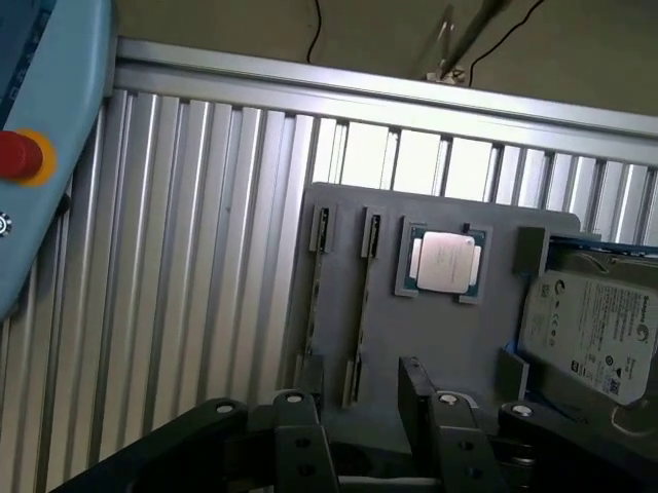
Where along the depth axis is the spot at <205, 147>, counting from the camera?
Approximately 30.6 centimeters
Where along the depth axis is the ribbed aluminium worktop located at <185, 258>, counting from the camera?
Approximately 31.0 centimeters
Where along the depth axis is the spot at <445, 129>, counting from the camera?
Approximately 30.3 centimeters
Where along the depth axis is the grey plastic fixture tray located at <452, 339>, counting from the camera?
Approximately 30.6 centimeters
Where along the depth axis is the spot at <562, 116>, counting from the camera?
Approximately 30.2 centimeters
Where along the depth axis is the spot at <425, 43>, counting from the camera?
Approximately 110.6 centimeters
